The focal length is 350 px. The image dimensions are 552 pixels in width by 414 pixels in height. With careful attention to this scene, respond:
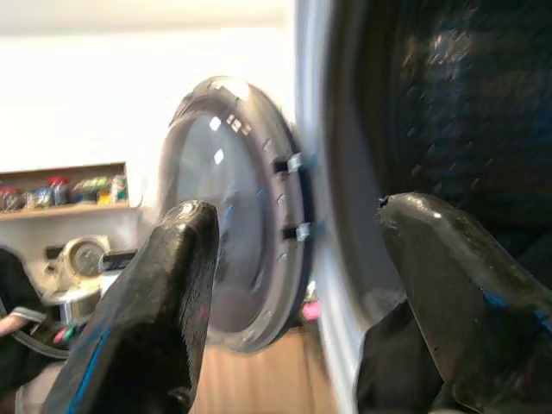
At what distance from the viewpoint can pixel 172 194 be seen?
2.001 ft

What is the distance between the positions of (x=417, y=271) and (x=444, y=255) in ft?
0.038

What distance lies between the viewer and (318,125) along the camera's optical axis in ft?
1.222

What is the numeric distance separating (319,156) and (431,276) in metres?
0.314

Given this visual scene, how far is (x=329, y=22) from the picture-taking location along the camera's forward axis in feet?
1.066

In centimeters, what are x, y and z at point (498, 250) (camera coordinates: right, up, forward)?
(4.2, -0.9, 6.5)

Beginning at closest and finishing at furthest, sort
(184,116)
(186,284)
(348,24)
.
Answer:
(186,284), (348,24), (184,116)

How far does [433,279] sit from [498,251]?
0.045 ft

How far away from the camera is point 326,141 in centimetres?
37.2

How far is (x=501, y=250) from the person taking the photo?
6.6 centimetres

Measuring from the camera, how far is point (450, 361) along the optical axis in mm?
70

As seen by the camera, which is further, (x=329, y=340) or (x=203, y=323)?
(x=329, y=340)

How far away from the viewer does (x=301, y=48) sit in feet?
1.196

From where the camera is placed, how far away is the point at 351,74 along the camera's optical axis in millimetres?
344

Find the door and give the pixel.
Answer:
(233, 251)

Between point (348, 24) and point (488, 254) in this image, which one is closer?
point (488, 254)

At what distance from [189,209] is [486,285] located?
0.064 meters

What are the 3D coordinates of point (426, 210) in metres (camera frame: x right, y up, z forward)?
(0.034, -0.002, 0.079)
